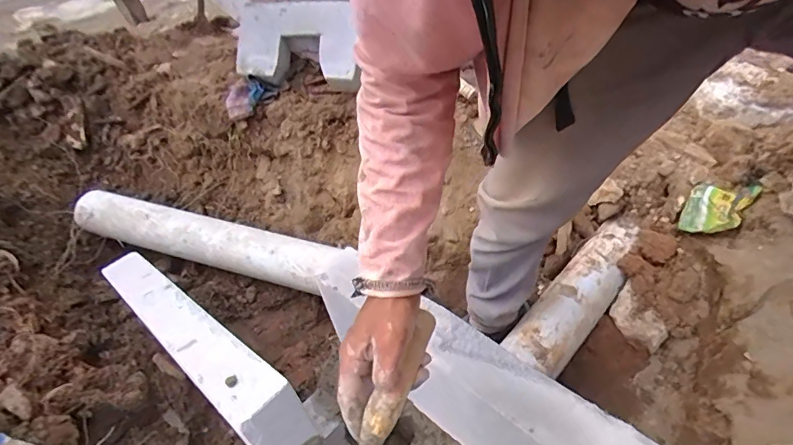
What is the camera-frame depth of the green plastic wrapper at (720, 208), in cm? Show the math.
Edge pixels: (677, 228), (762, 188)
True size parallel to the image plane: about 19.5 cm
Apparent size = sqrt((762 - 677)^2 + (228 - 188)^2) = 94 px
Focal length: about 450 px
Depth = focal length * true size / apparent size = 450 * 19.5 / 94 = 93.4 cm
